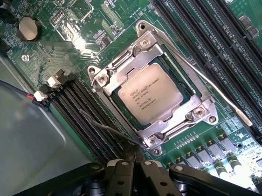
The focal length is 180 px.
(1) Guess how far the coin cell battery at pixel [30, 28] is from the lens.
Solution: approximately 6.5 in
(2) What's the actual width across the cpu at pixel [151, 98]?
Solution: approximately 1.7 in
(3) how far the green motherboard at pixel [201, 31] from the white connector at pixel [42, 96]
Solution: approximately 5.6 in
